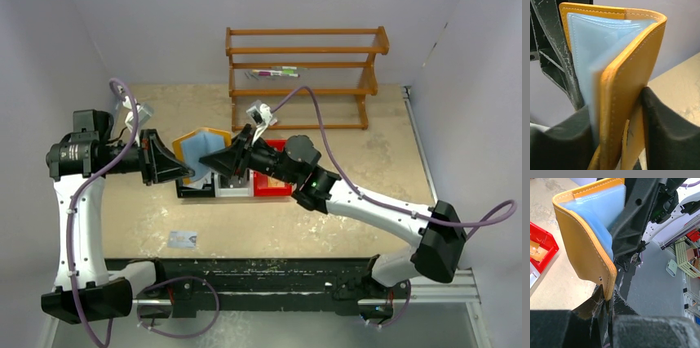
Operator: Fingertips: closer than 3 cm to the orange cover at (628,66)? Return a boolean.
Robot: false
